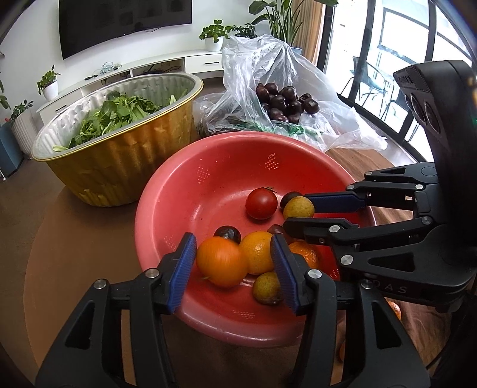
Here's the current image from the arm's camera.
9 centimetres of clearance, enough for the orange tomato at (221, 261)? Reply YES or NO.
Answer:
YES
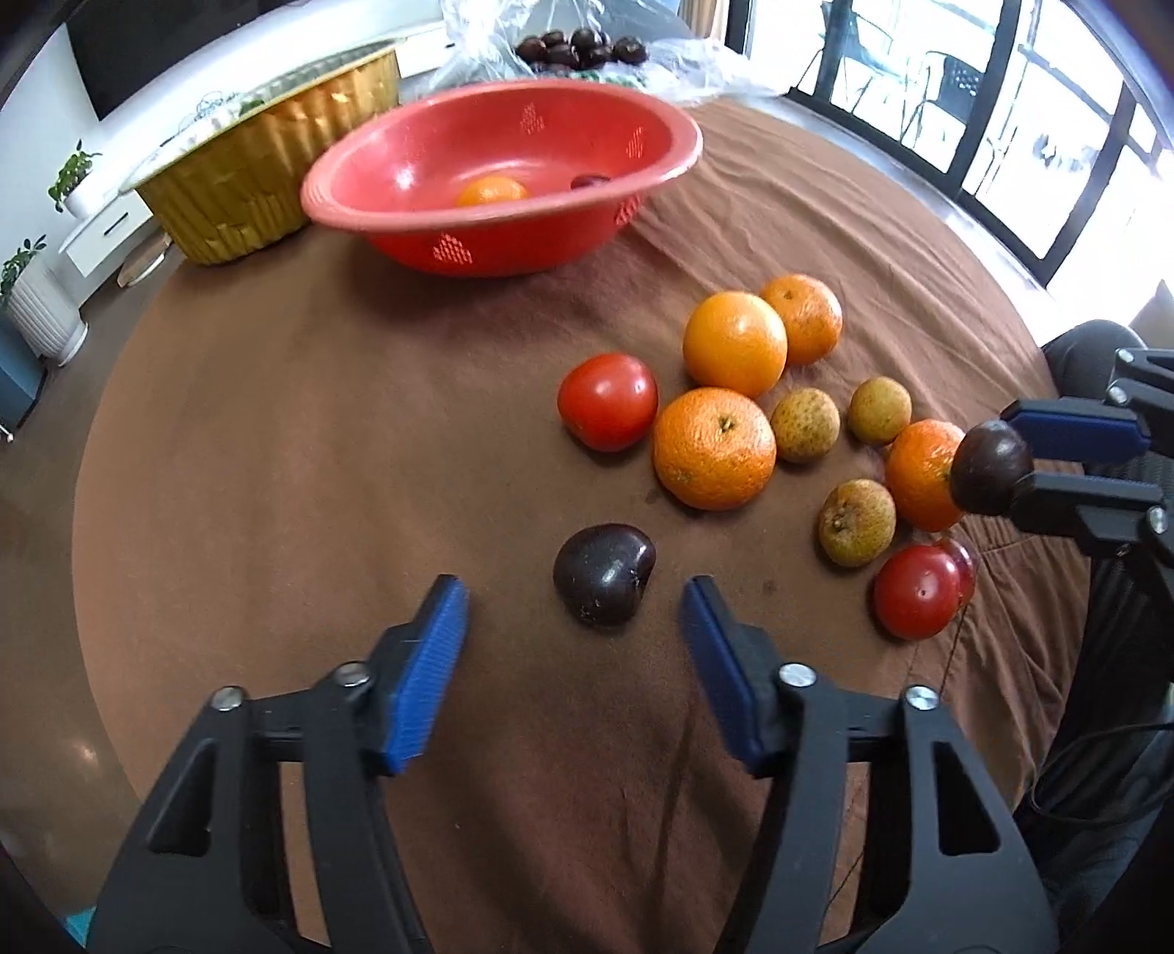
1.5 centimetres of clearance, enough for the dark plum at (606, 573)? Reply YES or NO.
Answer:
NO
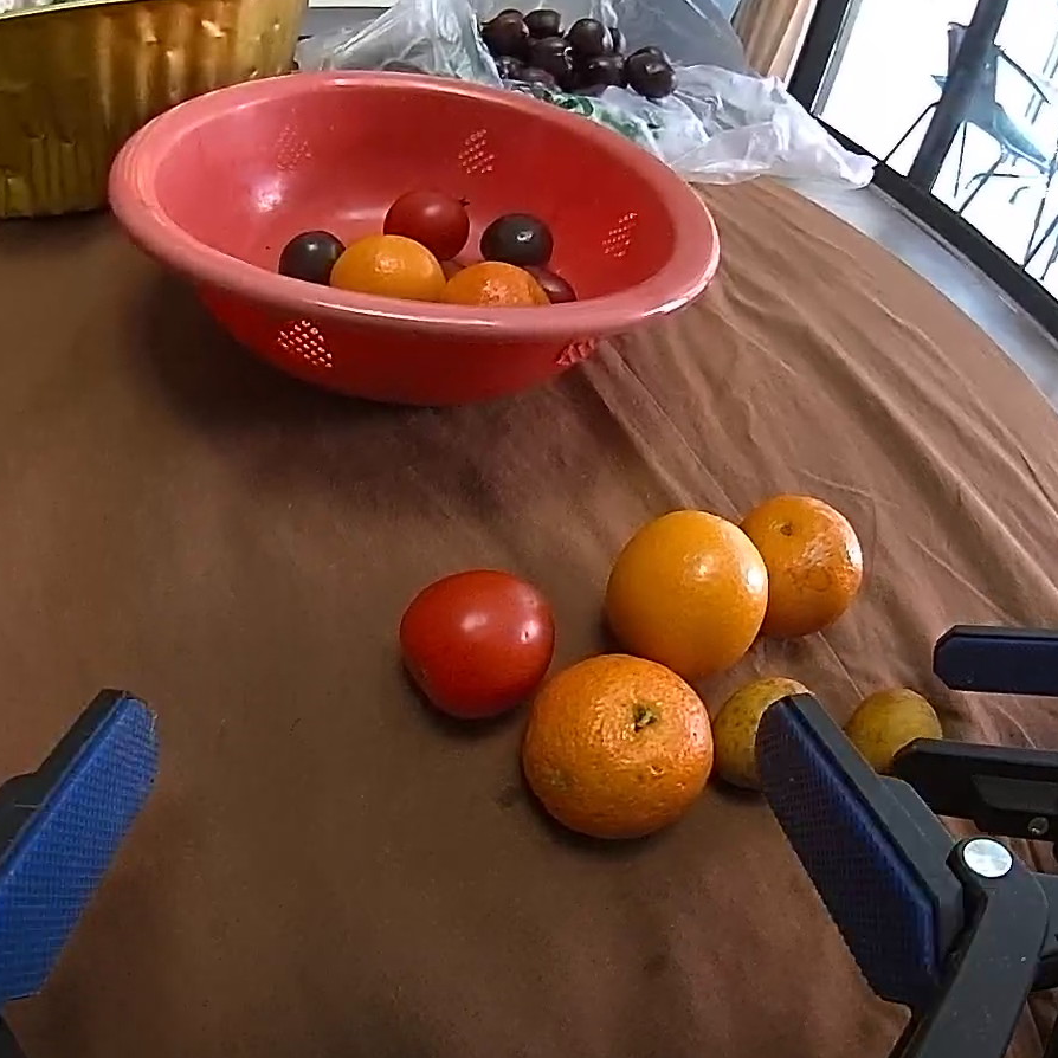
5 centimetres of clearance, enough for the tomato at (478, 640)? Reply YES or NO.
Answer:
YES
